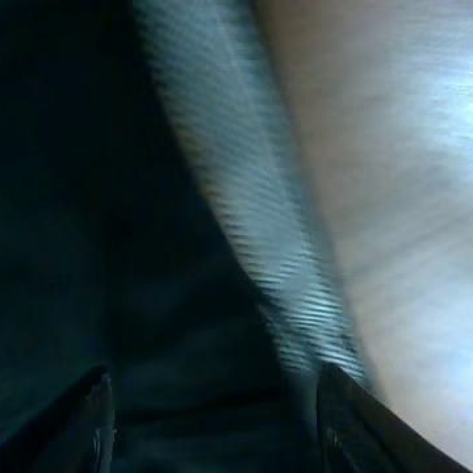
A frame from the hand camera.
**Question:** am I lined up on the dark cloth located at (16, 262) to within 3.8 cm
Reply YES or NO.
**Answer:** NO.

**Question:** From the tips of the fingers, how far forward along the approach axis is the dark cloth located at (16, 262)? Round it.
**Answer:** 0.04 m forward.

